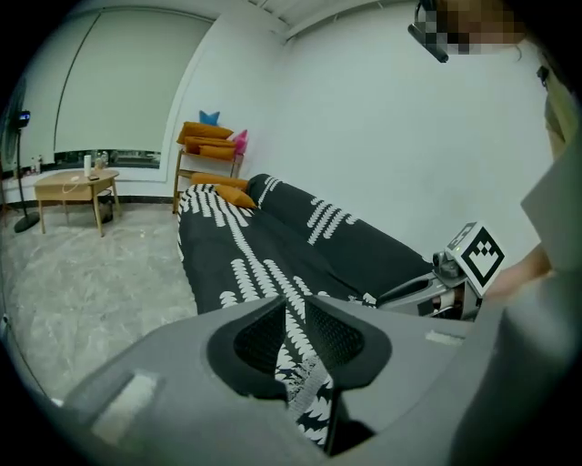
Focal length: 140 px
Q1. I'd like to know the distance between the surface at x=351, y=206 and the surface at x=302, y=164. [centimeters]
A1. About 50.0 centimeters.

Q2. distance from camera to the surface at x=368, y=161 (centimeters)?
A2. About 62.1 centimeters.

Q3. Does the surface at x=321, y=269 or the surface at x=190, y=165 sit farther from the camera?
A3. The surface at x=190, y=165.

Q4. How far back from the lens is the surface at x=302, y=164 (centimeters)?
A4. About 95.6 centimeters.

